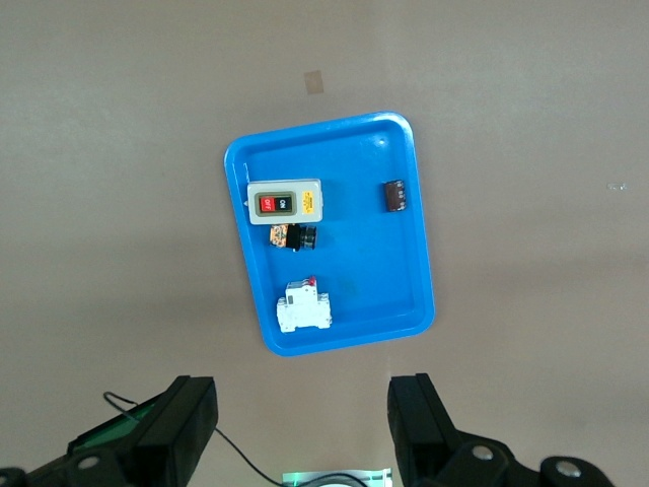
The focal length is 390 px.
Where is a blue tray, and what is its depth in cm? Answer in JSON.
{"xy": [368, 261], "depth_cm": 60.0}
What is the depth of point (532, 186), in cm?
58.0
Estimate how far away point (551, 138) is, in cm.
56.5
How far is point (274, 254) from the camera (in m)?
0.594
